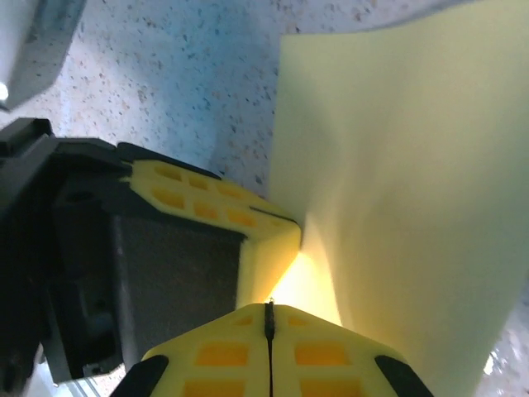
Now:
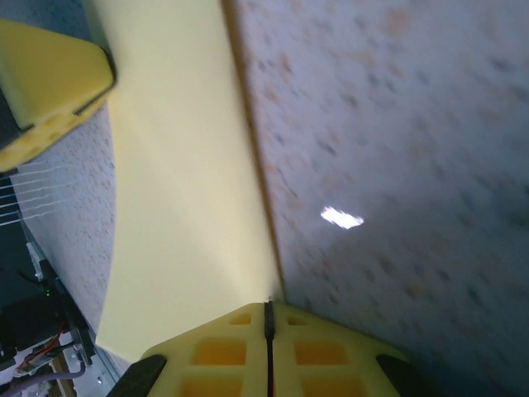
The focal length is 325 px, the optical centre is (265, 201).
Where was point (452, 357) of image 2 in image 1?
out of view
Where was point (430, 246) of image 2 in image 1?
out of view
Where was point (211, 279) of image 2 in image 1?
out of view
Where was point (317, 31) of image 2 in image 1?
out of view
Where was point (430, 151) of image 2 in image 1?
out of view
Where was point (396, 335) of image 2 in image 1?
moved
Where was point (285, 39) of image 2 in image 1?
out of view
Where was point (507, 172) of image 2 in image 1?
out of view
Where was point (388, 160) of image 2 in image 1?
out of view
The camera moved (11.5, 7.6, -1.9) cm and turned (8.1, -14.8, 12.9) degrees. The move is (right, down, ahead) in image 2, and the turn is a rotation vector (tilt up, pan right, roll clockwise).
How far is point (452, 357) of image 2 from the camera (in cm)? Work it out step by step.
Same point in image 1: out of view, so can't triangulate
Estimated depth ≈ 5.8 cm
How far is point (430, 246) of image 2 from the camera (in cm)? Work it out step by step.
Same point in image 1: out of view, so can't triangulate
Estimated depth ≈ 5.6 cm
